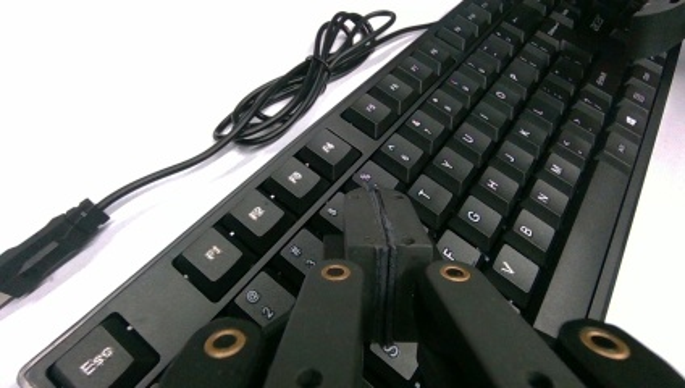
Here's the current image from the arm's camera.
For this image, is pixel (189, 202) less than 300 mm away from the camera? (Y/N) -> Y
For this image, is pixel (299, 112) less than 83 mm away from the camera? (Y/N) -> N
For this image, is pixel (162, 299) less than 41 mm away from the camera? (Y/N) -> N
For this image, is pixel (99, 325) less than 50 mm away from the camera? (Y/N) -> N
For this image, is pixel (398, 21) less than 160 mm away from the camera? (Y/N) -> N
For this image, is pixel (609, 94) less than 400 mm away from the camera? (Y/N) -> Y
